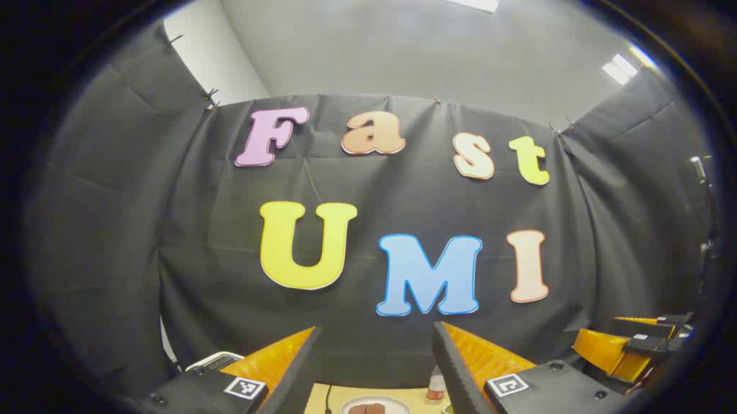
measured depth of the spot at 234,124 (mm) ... 883
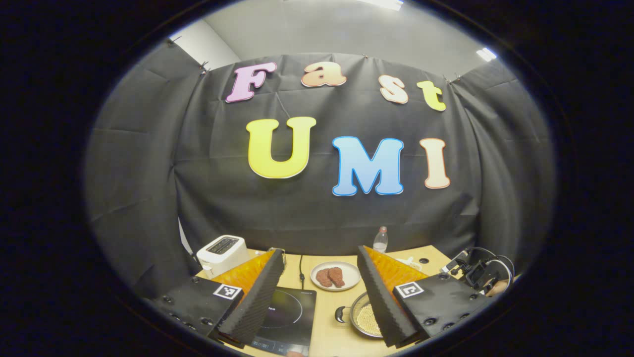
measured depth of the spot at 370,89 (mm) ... 665
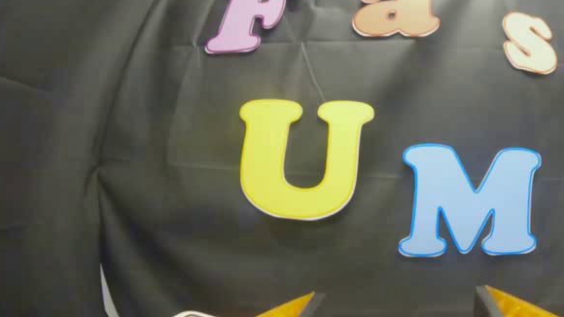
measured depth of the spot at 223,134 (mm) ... 803
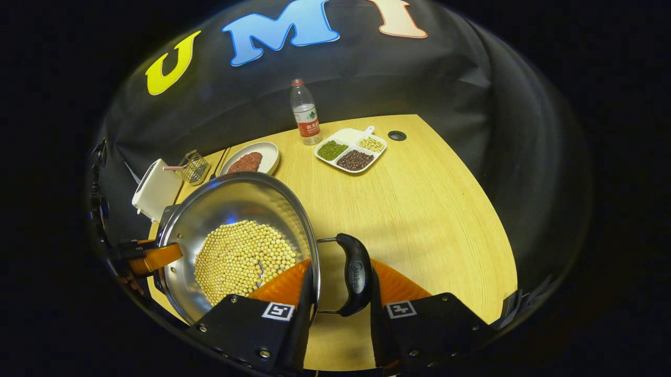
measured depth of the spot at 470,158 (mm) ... 545
